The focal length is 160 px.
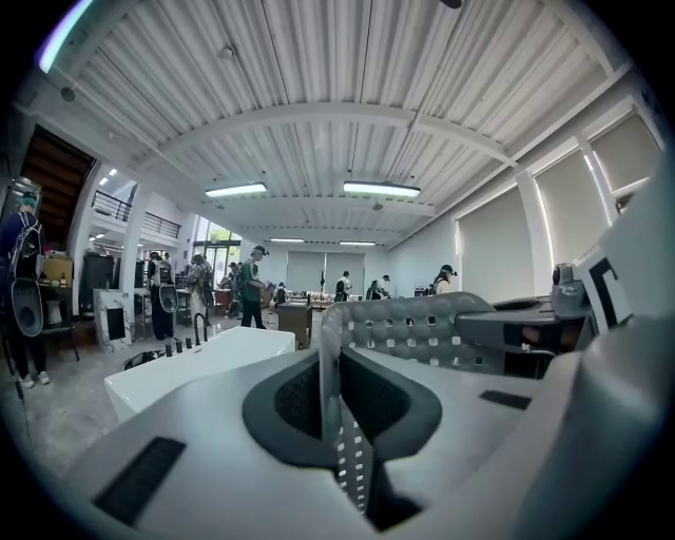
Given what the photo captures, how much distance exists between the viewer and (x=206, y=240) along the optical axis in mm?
4437

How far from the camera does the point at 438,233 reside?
3.162m

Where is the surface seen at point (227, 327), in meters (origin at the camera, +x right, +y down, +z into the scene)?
(-2.335, 1.257, 2.961)

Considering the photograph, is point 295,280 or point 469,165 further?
point 295,280

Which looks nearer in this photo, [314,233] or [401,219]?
[401,219]

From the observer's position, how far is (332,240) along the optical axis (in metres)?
4.740

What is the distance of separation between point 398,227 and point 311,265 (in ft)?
9.170

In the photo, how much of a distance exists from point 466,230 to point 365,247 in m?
2.951

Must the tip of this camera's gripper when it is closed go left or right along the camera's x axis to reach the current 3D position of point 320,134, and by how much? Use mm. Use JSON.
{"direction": "left", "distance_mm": 185}

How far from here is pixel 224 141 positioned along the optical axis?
1.451 metres

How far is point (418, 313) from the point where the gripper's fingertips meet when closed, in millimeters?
106

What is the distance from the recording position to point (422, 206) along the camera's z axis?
2921 mm

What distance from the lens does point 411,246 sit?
4.254 meters

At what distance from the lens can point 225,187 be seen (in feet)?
6.683

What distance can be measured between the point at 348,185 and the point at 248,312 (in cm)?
253.3

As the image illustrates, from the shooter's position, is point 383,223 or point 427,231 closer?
point 427,231

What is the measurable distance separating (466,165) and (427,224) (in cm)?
189.7

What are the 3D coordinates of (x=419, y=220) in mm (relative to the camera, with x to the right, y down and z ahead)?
(2123, -1232, 3664)

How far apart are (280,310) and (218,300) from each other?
2.772m

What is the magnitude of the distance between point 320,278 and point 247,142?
12.570 ft

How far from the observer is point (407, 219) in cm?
377.6

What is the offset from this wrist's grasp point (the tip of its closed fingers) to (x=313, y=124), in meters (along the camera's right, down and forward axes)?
(-0.246, -1.668, 1.297)

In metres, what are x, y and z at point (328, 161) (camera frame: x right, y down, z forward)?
(-0.094, -1.535, 2.014)

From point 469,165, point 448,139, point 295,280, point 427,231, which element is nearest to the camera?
point 448,139

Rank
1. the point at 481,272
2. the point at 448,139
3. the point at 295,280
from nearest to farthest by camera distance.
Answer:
the point at 448,139
the point at 481,272
the point at 295,280

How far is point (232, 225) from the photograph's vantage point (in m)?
4.099

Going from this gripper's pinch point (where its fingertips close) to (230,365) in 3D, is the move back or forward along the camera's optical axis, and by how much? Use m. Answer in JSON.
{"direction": "forward", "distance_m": 0.736}
